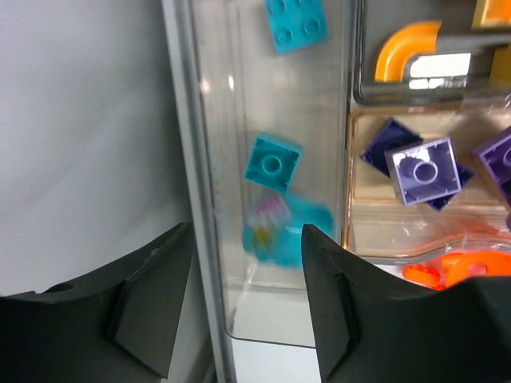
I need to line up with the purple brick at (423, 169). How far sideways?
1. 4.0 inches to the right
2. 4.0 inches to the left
1. 4.0 inches to the right
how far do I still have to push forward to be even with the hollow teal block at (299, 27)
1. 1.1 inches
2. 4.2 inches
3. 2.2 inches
2. 4.2 inches
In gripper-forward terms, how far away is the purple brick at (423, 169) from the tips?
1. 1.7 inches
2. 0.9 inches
1. 1.7 inches
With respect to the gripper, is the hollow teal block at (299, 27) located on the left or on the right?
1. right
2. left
1. right
